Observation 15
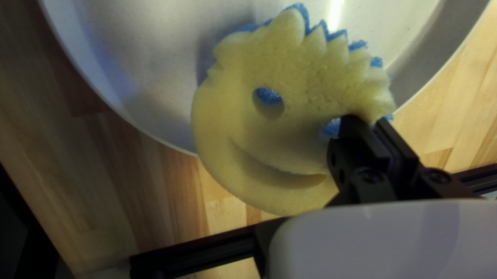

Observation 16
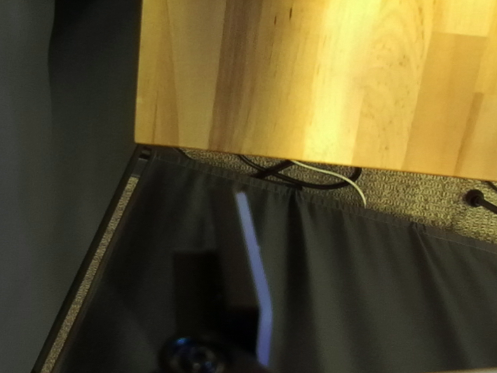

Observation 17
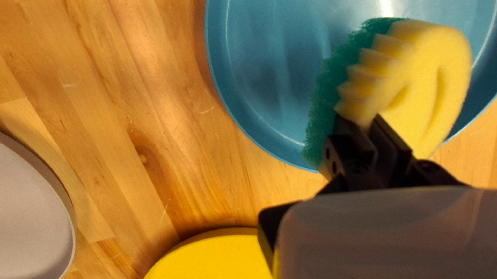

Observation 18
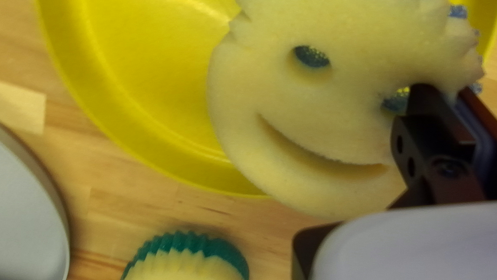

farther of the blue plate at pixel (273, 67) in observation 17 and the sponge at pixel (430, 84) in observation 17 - The blue plate
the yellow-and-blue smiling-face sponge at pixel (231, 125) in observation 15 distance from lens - 158 millimetres
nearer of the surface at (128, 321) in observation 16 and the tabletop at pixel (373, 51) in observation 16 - The tabletop at pixel (373, 51) in observation 16
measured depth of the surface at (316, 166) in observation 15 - 162 millimetres
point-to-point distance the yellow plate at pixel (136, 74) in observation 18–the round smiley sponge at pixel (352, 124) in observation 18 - 170 millimetres
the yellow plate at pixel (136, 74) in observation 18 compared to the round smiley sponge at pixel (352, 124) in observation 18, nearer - The round smiley sponge
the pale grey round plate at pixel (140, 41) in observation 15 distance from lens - 173 millimetres
